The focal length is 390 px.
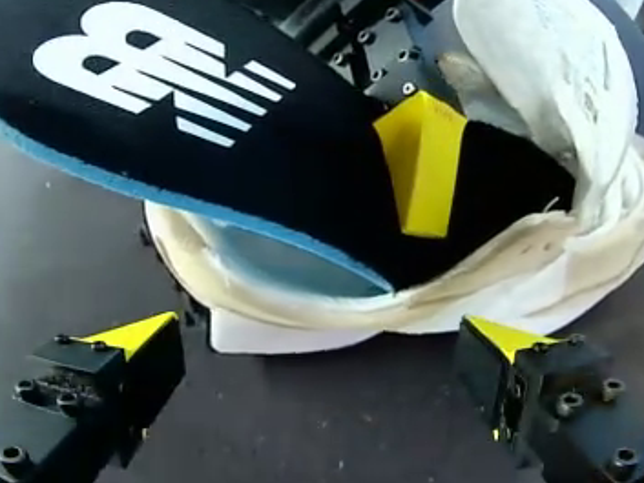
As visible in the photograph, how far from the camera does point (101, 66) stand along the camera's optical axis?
62 mm

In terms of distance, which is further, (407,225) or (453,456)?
(453,456)

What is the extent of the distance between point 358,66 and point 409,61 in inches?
1.11

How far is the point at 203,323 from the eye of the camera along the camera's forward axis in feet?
0.654

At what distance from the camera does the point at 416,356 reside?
0.619 feet

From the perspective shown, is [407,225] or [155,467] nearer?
[407,225]

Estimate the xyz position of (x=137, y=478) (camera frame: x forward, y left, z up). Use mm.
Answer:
(164, 97, -134)

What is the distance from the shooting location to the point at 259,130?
8.5 centimetres

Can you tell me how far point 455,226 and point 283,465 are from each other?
14.1cm

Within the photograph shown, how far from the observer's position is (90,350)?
0.074 m

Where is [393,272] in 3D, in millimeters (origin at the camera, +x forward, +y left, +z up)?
(107, -20, -9)

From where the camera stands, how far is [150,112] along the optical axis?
0.067 m

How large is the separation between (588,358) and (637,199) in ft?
0.343

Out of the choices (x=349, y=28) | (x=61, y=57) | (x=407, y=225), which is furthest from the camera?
(x=349, y=28)

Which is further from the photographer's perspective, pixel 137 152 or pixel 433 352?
pixel 433 352

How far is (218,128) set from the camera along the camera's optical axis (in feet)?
0.254

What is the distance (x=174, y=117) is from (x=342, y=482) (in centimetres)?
17.7

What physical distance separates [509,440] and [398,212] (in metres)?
0.069

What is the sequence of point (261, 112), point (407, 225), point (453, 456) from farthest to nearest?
point (453, 456) → point (407, 225) → point (261, 112)

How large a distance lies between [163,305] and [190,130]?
0.156 meters

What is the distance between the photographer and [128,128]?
6.4 cm

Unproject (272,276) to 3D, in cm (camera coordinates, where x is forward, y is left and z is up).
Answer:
(11.9, 1.5, -1.1)

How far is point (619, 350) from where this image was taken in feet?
0.577
